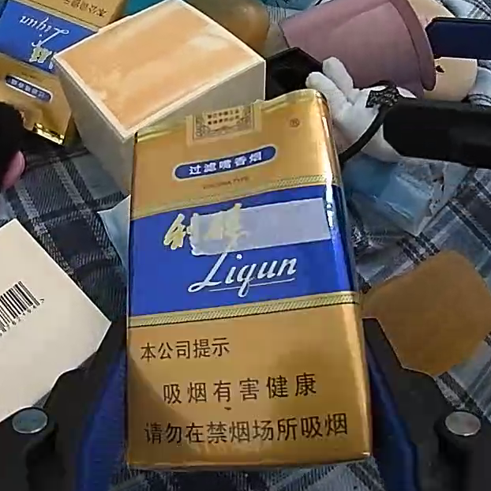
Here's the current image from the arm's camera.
**How far is the gold-and-blue cigarette pack located at (244, 298) from me, looking through this camera (mm)?**
Approximately 99 millimetres.

**Planning a pinch grasp: is the gold-and-blue cigarette pack located at (244, 298) narrower than the 100 millimetres finger gap?**
yes

